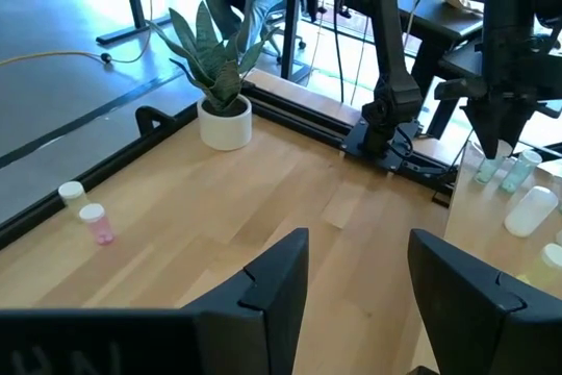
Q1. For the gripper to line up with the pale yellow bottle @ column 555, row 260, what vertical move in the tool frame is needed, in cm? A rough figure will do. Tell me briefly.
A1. Target offset 12 centimeters down.

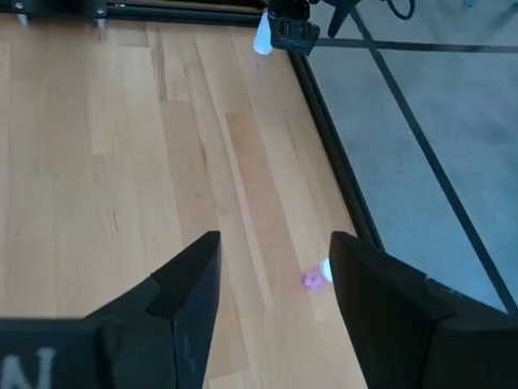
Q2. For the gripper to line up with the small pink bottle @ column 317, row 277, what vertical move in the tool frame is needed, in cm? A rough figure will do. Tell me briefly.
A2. Target offset 20 centimeters down.

